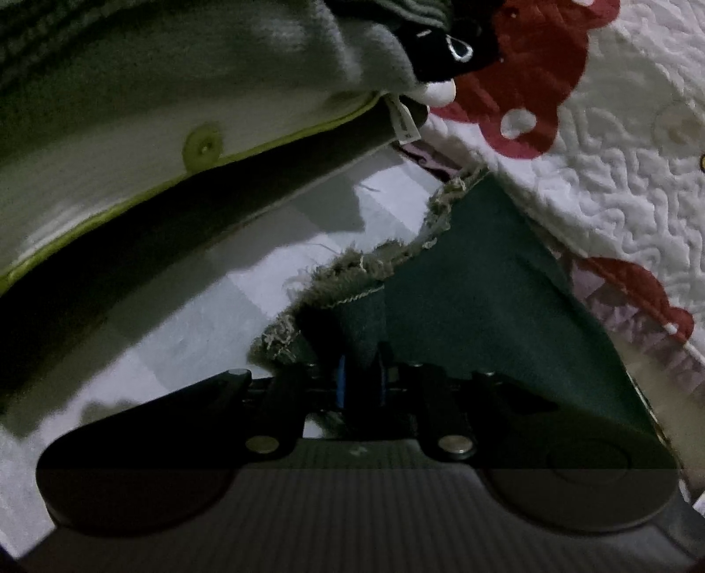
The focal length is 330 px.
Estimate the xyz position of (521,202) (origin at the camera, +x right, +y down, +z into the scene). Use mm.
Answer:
(159, -78, 289)

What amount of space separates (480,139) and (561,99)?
0.314 feet

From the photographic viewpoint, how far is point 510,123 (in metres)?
0.275

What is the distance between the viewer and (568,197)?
0.266 m

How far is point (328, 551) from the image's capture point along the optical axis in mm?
36

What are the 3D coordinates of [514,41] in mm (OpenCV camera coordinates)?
(150, -234, 230)

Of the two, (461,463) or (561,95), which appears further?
(561,95)

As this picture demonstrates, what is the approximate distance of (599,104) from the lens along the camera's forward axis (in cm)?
20.9

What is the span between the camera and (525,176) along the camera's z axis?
281 millimetres

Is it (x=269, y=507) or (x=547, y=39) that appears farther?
(x=547, y=39)

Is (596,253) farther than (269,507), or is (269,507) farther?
(596,253)

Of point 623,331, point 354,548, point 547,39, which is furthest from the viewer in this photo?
point 623,331

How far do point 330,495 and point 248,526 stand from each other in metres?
0.015

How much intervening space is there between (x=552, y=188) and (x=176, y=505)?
343mm

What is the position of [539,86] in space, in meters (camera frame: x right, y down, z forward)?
(0.172, -0.187, 0.239)

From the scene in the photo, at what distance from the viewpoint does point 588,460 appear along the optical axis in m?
0.048

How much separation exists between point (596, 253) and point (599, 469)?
0.298 meters

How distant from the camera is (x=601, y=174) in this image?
23.8 centimetres

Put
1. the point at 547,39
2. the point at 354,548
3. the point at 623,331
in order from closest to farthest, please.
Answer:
1. the point at 354,548
2. the point at 547,39
3. the point at 623,331

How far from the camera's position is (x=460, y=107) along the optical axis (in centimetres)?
29.2

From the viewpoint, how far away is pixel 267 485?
4.9cm

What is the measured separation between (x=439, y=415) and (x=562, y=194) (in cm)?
28.8

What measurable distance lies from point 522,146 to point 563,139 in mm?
44
